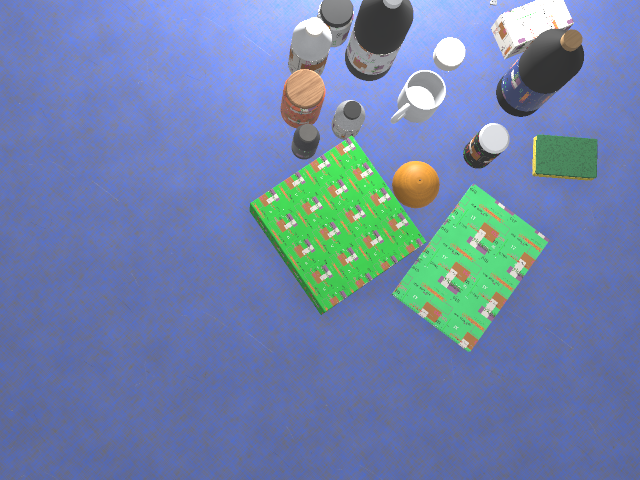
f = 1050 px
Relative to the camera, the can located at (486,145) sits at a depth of 1.78 metres.
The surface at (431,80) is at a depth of 1.86 metres.
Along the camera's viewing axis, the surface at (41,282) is 1.82 metres out.
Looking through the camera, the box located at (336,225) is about 1.79 metres away.
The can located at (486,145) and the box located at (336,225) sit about 0.29 metres from each other.
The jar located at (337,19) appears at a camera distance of 1.80 metres.
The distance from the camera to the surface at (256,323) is 1.84 metres.
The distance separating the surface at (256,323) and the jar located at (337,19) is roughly 0.54 metres.
